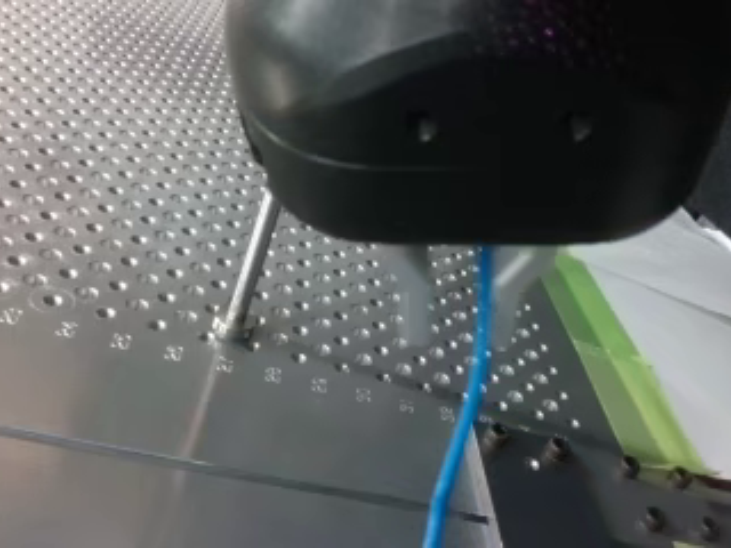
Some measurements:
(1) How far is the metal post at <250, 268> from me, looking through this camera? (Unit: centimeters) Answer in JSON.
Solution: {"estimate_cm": 28.9}
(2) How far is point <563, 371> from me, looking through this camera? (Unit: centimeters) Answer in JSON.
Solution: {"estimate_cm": 37.1}
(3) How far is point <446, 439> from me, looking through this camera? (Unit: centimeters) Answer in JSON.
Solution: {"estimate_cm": 29.2}
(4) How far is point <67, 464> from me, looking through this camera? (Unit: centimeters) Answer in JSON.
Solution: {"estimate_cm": 22.3}
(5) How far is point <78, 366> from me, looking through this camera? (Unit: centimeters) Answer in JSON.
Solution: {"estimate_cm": 25.9}
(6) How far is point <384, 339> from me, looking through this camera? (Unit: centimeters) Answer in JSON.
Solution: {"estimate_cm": 33.9}
